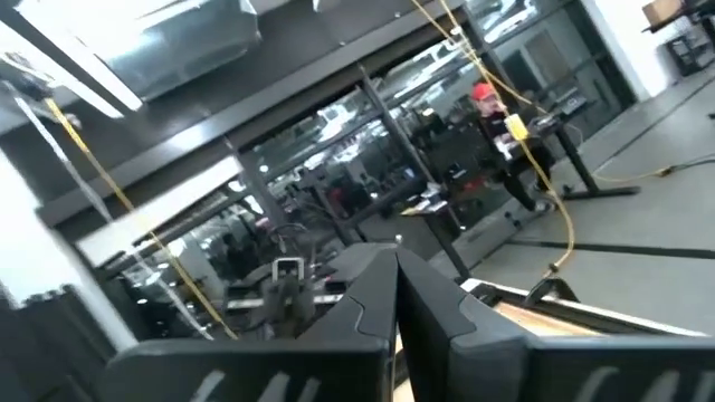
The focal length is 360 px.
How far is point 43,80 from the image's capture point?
269.5 centimetres

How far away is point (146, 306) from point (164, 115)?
1.721 meters

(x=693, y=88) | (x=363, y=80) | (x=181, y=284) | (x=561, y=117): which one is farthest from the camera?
(x=693, y=88)

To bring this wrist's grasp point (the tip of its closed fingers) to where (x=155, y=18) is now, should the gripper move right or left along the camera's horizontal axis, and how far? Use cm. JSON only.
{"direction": "left", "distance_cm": 144.5}

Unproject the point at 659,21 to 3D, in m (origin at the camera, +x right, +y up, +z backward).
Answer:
(3.250, 1.993, -3.960)

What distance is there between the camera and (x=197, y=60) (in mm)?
3020

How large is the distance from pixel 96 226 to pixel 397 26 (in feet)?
11.201

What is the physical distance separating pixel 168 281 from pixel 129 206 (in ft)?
2.513

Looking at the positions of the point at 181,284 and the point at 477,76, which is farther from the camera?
the point at 477,76

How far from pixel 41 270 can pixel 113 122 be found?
52.33 inches

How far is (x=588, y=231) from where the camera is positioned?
8.979 ft

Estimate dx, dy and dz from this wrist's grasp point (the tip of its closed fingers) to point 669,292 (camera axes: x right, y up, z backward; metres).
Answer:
(1.486, -0.422, -1.652)

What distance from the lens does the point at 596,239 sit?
2558 millimetres

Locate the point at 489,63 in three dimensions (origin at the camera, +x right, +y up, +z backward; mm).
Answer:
(1392, 1551, -4016)

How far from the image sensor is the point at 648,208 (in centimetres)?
253.9

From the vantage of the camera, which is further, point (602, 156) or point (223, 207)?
point (602, 156)

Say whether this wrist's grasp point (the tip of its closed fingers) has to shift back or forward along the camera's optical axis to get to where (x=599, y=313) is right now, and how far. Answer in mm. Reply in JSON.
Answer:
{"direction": "forward", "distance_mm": 430}

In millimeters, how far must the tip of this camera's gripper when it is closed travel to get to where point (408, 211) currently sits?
2988

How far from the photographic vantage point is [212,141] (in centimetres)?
338.4

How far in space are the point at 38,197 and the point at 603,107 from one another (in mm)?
6004

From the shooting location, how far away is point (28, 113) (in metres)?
2.805

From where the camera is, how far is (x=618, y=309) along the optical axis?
6.052ft

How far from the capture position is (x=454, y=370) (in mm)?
58

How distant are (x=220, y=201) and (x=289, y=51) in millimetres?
1579

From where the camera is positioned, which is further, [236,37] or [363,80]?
[363,80]

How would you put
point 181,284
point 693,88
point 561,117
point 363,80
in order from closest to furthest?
1. point 561,117
2. point 181,284
3. point 363,80
4. point 693,88

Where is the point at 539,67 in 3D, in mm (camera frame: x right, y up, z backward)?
(2058, 1593, -4253)
